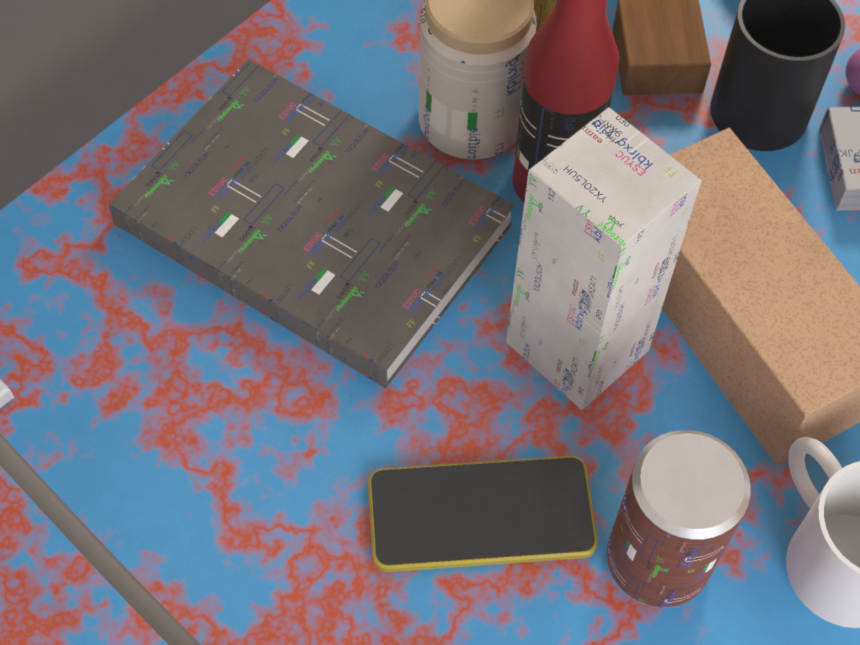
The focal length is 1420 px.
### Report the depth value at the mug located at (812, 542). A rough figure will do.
approximately 839 mm

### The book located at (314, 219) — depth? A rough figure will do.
approximately 991 mm

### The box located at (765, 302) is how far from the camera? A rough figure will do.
approximately 904 mm

